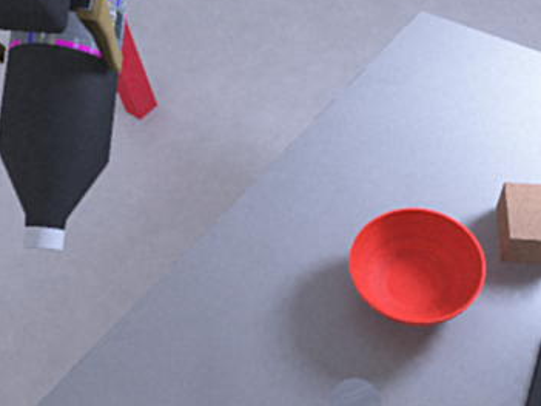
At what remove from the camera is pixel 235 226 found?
789 millimetres

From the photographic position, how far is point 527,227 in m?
0.672

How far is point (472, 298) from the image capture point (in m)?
0.623

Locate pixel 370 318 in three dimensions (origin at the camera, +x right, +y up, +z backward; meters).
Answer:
(0.120, -0.137, -0.682)

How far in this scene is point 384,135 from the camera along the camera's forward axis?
0.857m

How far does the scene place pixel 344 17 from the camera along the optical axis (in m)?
2.025

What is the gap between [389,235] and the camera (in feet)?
2.364

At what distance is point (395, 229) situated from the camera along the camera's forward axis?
72.0 cm

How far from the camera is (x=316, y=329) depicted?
0.683 metres
